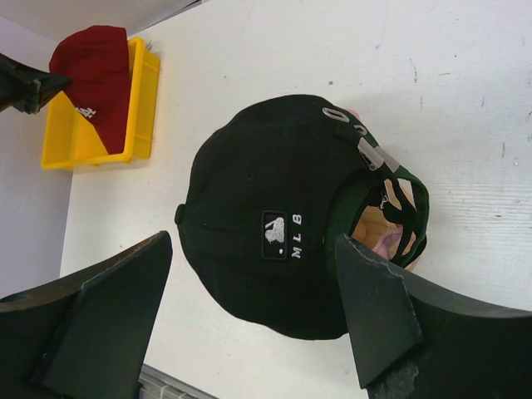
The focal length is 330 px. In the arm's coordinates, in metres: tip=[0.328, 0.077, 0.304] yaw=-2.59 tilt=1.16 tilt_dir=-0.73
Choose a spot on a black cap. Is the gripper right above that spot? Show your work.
Black cap: at (285, 179)
Going straight down, the gripper lands at: (307, 247)
Gap right in the image ≈ -0.009 m
Gap up in the image ≈ 0.041 m
Image right, in the arm's axes = (cos(yaw), sin(yaw)) = (cos(-2.59), sin(-2.59)) = (-0.852, -0.524)
Image up, in the arm's axes = (-sin(yaw), cos(yaw)) = (0.524, -0.852)
Move = gap right · image right + gap up · image up = -0.009 · (-0.852, -0.524) + 0.041 · (0.524, -0.852) = (0.029, -0.030) m
New position = tip + move = (0.328, 0.077) + (0.029, -0.030) = (0.357, 0.047) m
Length of the move = √(0.029² + (-0.030)²) = 0.042 m
Lined up (within 0.02 m)? 0.042 ≥ 0.02, so no
